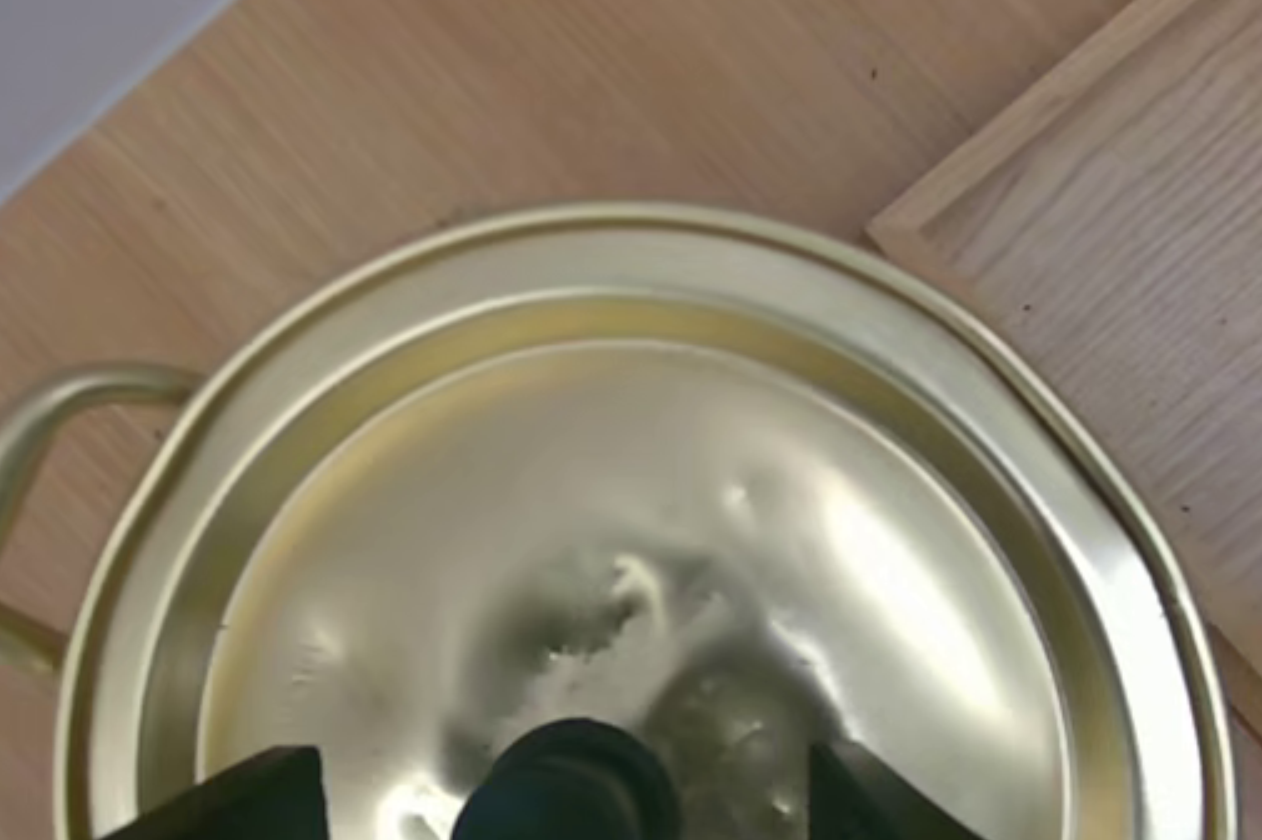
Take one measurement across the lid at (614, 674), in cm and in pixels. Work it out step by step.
Real size ≈ 16.0 cm
Endpoints: (68, 674), (1210, 674)
Size in the image = 1210 - 68 = 1142 px
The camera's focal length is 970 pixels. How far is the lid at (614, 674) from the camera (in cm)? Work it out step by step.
Distance from the camera = focal length · real size / size in the image = 970 · 16.0 / 1142 = 13.6 cm
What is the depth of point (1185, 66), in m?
0.213
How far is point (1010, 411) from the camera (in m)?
0.128
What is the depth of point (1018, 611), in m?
0.135
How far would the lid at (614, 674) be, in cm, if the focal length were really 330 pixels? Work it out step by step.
Distance from the camera = focal length · real size / size in the image = 330 · 16.0 / 1142 = 4.6 cm
